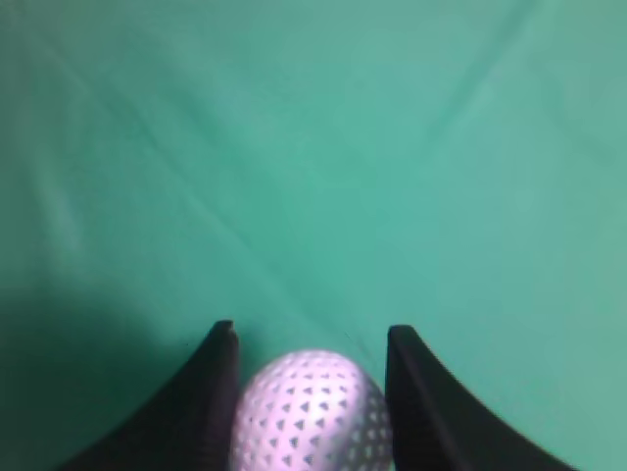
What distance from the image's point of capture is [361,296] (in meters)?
0.289

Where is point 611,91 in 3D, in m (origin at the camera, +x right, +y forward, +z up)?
(0.166, 0.272, 0.071)

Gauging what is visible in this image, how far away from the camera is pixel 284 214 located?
322 millimetres

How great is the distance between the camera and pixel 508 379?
9.92 inches

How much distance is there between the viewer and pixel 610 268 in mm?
251

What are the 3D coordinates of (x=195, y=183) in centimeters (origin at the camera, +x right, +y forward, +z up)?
(-8.8, 35.4, 2.5)

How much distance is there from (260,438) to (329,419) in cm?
1.4

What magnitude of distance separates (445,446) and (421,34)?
0.301 meters

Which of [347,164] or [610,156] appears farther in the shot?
[347,164]

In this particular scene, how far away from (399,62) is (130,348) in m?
0.266

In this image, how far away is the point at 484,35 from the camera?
0.307m

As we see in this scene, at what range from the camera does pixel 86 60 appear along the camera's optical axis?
1.383ft

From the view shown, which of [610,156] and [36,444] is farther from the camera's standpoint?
[36,444]

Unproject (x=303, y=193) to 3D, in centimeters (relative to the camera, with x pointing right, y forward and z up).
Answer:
(-0.8, 32.1, 1.6)

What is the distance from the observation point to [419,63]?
31.8 cm

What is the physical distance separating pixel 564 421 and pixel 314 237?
16.7cm

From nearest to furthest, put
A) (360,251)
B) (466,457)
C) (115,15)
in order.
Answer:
(466,457), (360,251), (115,15)

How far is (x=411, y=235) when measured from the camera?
28.9cm

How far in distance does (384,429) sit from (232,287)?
0.227 meters

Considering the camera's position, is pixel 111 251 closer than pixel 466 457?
No

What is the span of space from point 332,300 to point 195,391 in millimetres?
213

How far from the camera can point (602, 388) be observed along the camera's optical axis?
9.36 inches

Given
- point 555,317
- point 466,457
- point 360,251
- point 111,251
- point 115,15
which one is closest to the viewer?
point 466,457
